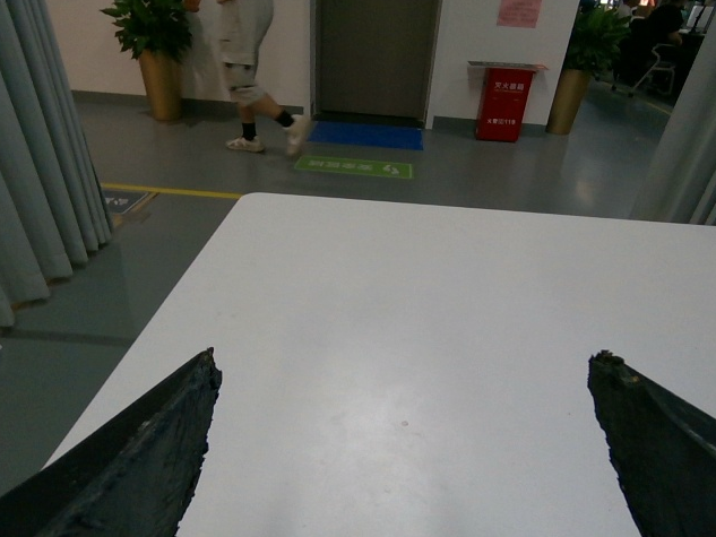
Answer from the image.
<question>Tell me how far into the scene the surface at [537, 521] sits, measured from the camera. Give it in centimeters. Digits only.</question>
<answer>27.5</answer>
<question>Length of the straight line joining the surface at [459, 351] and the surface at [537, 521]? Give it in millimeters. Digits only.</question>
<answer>165</answer>
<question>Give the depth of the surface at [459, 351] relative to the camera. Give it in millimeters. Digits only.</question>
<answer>418</answer>
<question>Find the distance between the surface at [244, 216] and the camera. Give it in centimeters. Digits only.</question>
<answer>65.8</answer>
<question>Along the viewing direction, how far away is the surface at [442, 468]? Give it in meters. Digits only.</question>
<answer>0.306</answer>
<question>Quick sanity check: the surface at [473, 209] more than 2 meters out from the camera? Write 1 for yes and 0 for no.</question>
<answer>0</answer>
